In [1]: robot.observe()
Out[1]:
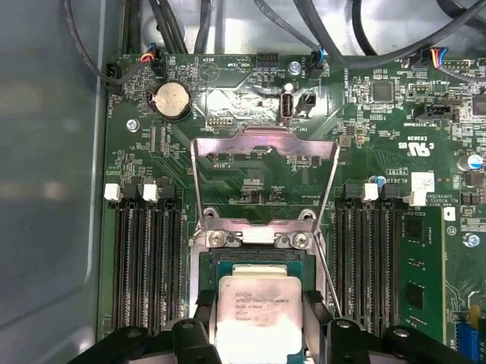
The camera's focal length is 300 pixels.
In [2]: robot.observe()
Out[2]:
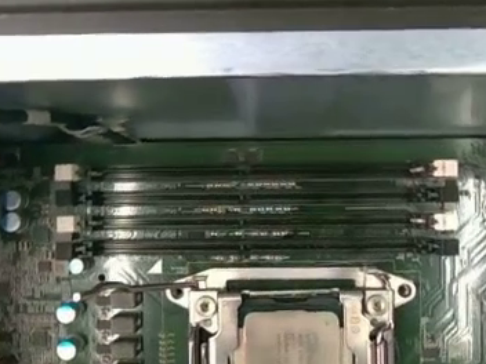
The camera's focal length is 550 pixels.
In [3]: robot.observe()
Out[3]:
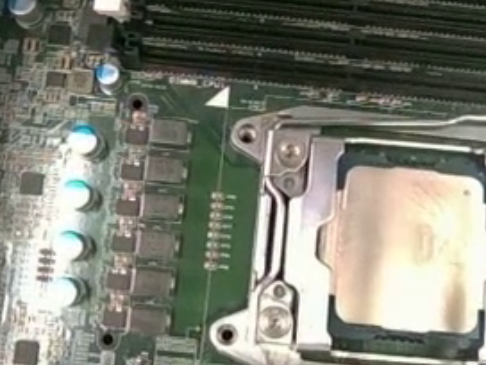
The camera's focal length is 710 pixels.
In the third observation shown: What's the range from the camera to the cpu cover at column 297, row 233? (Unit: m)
Measured from the camera, the cpu cover at column 297, row 233 is 0.193 metres away.
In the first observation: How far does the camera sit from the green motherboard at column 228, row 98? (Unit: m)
The camera is separated from the green motherboard at column 228, row 98 by 0.177 metres.
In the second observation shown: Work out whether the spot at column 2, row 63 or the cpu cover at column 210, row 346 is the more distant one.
Comparing the cpu cover at column 210, row 346 and the spot at column 2, row 63, the more distant object is the cpu cover at column 210, row 346.
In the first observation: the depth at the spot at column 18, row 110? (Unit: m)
The scene depth at the spot at column 18, row 110 is 0.112 metres.
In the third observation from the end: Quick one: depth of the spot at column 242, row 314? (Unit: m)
The spot at column 242, row 314 appears at a camera distance of 0.154 metres.
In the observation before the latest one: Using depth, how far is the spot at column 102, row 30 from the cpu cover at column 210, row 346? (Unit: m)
The real-world distance between the spot at column 102, row 30 and the cpu cover at column 210, row 346 is approximately 0.165 metres.
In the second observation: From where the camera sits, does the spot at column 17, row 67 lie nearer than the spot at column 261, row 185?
Yes.
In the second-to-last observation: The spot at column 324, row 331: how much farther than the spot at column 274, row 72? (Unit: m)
Along the optical axis, the spot at column 324, row 331 is offset behind the spot at column 274, row 72 by 0.136 metres.
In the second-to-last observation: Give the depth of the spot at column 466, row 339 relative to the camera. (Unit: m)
The range from the camera to the spot at column 466, row 339 is 0.223 metres.
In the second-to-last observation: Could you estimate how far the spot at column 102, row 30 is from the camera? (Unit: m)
Looking through the camera, the spot at column 102, row 30 is about 0.081 metres away.
